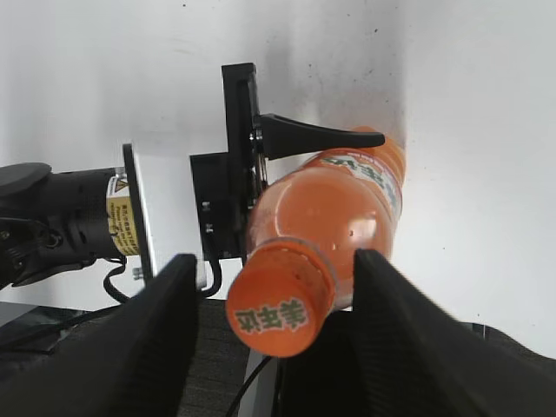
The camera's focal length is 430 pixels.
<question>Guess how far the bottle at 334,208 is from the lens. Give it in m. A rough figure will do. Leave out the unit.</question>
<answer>0.16</answer>
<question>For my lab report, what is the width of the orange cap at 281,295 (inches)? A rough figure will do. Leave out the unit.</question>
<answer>1</answer>
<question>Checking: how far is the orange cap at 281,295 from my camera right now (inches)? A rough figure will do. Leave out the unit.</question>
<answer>5</answer>
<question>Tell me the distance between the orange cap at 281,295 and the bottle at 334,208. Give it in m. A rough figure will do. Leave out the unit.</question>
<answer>0.05</answer>
